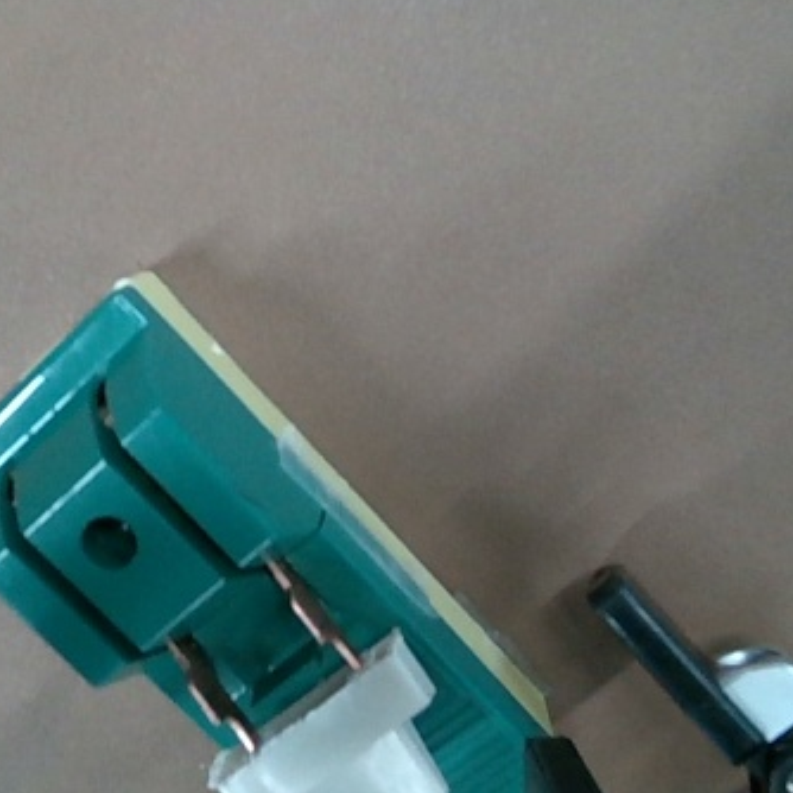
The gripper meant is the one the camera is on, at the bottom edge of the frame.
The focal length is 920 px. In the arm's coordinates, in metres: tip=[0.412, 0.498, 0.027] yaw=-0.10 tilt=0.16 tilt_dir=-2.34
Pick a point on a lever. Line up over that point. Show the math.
Lever: pixel (335, 777)
Going straight down, the gripper lands at: (256, 756)
Error right in the image ≈ 0.015 m
Error up in the image ≈ 0.008 m, after correcting for the viewing angle (in raw pixels, the point is below the landing spot)
Image right, in the arm's axes = (cos(yaw), sin(yaw)) = (cos(-0.10), sin(-0.10)) = (0.995, -0.100)
Image up, in the arm's axes = (-sin(yaw), cos(yaw)) = (0.100, 0.995)
Move = error right * image right + error up * image up = 0.015 * (0.995, -0.100) + 0.008 * (0.100, 0.995) = (0.016, 0.006) m
Target = tip + move = (0.412, 0.498) + (0.016, 0.006) = (0.428, 0.504) m
Distance to move = sqrt(0.016^2 + 0.006^2) = 0.017 m
Lined up before moving (within 0.02 m)? 0.017 < 0.02, so yes
